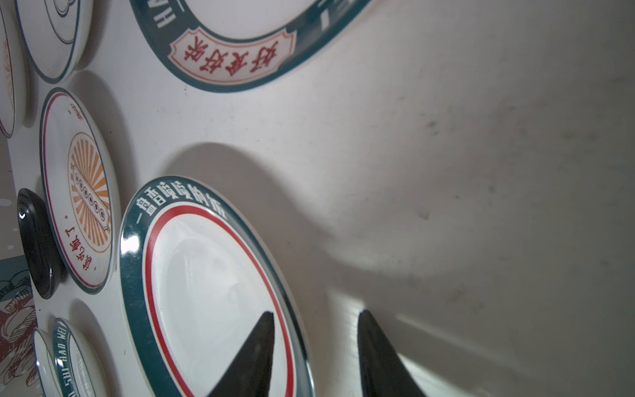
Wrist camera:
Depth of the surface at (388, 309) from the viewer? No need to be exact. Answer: Its depth is about 9cm.
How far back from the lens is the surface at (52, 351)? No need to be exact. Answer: Around 34cm.
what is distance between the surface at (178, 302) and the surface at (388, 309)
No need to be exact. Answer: Looks like 16cm.
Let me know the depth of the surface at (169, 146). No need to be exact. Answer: It's about 15cm away.
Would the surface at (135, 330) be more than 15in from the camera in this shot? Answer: No
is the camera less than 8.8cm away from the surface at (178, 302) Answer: No
